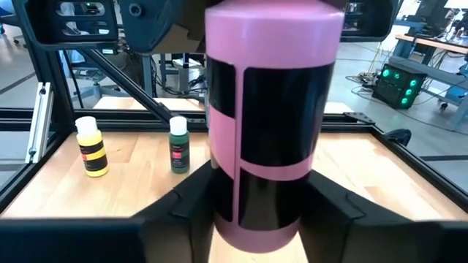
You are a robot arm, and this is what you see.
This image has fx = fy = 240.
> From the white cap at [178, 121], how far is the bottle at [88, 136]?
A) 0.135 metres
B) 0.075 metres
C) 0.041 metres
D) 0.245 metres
A) 0.135 metres
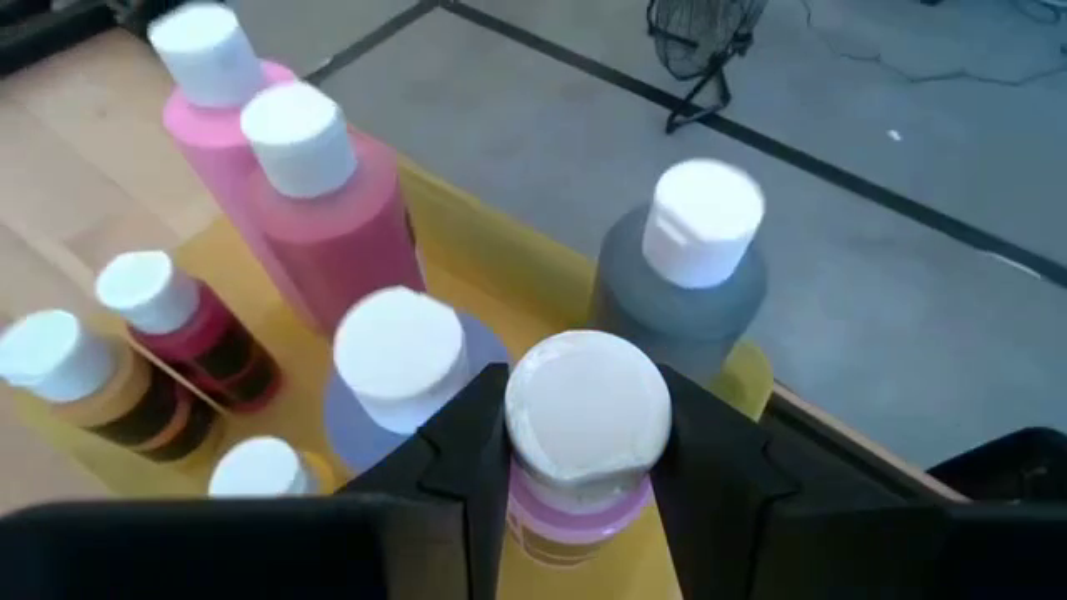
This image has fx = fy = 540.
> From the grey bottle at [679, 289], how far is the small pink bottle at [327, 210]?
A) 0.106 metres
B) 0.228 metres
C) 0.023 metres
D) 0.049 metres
A) 0.106 metres
